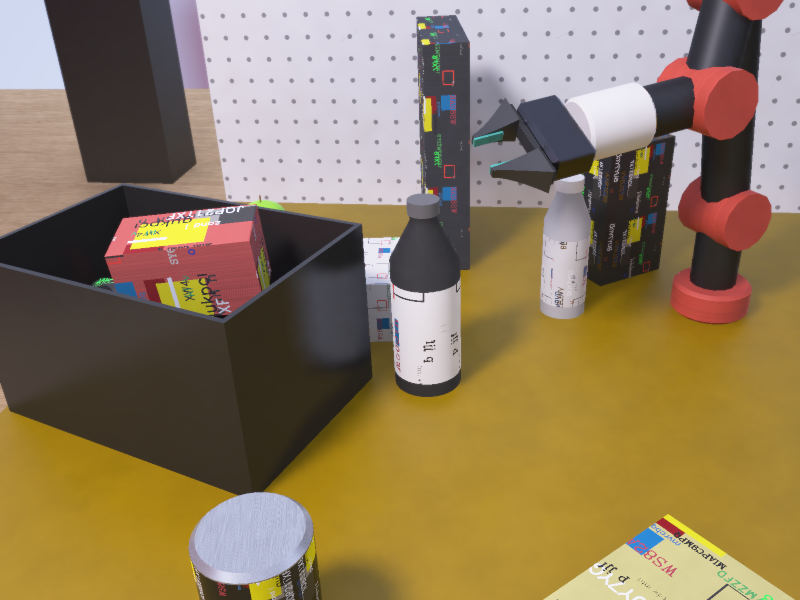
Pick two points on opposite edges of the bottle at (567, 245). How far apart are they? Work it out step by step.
Physical size: about 4.8 cm
Opposite edges: (543, 244), (588, 247)
Size in the image = sqrt((588 - 543)^2 + (247 - 244)^2) = 45 px
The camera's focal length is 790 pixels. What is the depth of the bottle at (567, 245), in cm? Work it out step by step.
Distance from the camera = focal length * physical size / size in the image = 790 * 4.8 / 45 = 84.3 cm
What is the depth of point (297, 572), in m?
0.457
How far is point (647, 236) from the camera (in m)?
0.962
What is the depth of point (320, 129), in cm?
128.4
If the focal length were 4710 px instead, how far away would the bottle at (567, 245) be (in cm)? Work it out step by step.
Distance from the camera = focal length * physical size / size in the image = 4710 * 4.8 / 45 = 502.4 cm
